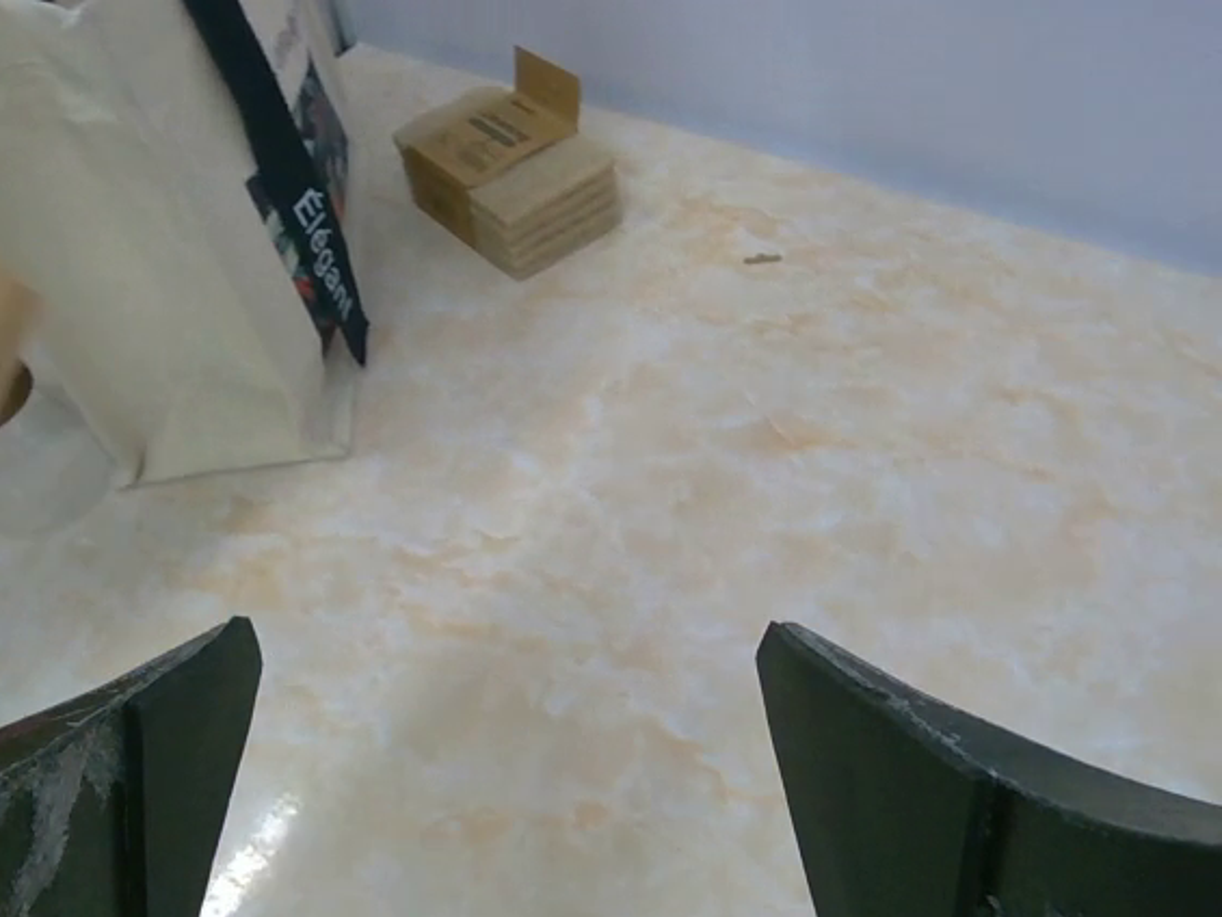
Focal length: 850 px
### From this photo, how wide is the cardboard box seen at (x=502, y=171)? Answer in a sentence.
The width across the cardboard box seen at (x=502, y=171) works out to 116 mm.

